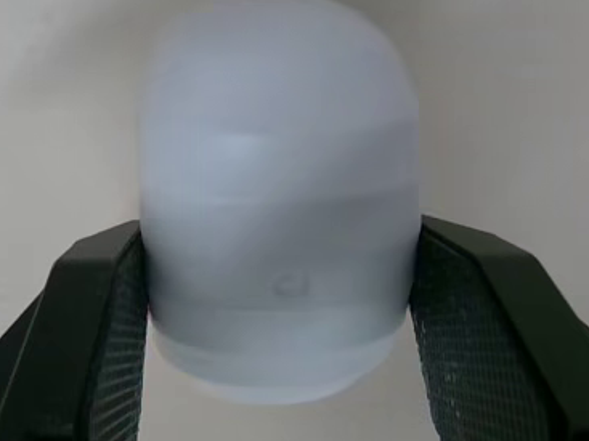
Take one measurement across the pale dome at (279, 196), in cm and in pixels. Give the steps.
True size ≈ 3.8 cm
Edges: (140, 196), (418, 196)
Size in the image = 418 - 140 = 278 px
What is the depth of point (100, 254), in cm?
8.0
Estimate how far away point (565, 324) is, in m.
0.065
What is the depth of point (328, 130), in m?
0.077
